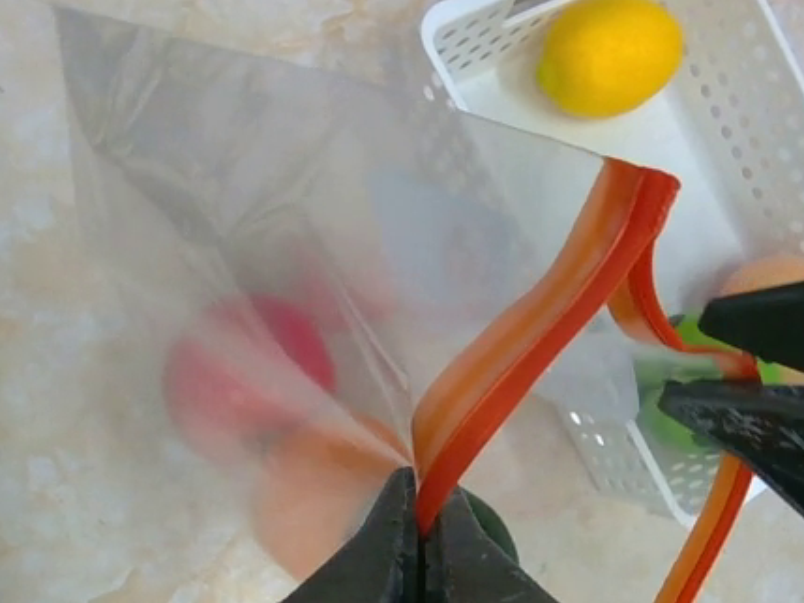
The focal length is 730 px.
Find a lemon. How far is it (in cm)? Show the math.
Location: (613, 45)
Edges: (542, 56), (681, 56)
Apparent size = 681 - 542 = 139 px
Actual size ≈ 8.3 cm
Distance from the camera = focal length × actual size / apparent size = 730 × 8.3 / 139 = 43.6 cm
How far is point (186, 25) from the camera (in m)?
0.400
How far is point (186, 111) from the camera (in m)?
0.387
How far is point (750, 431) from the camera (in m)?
0.197
